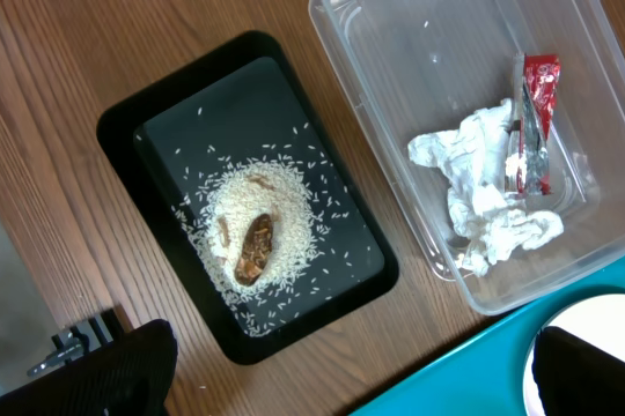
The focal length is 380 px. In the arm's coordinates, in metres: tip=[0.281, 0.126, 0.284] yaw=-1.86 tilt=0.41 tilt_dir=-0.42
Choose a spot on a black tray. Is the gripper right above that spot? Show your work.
Black tray: at (237, 84)
Spot straight below the gripper: (339, 228)
Gap right in the image ~ -0.101 m
Gap up in the image ~ 0.141 m
Image right, in the arm's axes = (cos(yaw), sin(yaw)) = (cos(-1.86), sin(-1.86)) = (-0.285, -0.958)
Image up, in the arm's axes = (-sin(yaw), cos(yaw)) = (0.958, -0.285)
Move = gap right * image right + gap up * image up = -0.101 * (-0.285, -0.958) + 0.141 * (0.958, -0.285) = (0.164, 0.057) m
Goal = tip + move = (0.281, 0.126) + (0.164, 0.057) = (0.445, 0.183) m
Distance to move = sqrt(0.164**2 + 0.057**2) = 0.174 m
Lined up (within 0.02 m)? 0.174 >= 0.02, so no
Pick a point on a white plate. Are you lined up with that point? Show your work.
White plate: at (622, 322)
Spot straight below the gripper: (339, 228)
Gap right in the image ~ 0.301 m
Gap up in the image ~ -0.097 m
Image right, in the arm's axes = (cos(yaw), sin(yaw)) = (cos(-1.86), sin(-1.86)) = (-0.285, -0.958)
Image up, in the arm's axes = (-sin(yaw), cos(yaw)) = (0.958, -0.285)
Move = gap right * image right + gap up * image up = 0.301 * (-0.285, -0.958) + (-0.097) * (0.958, -0.285) = (-0.179, -0.261) m
Goal = tip + move = (0.281, 0.126) + (-0.179, -0.261) = (0.102, -0.135) m
Distance to move = sqrt((-0.179)**2 + (-0.261)**2) = 0.316 m
Lined up (within 0.02 m)? 0.316 >= 0.02, so no
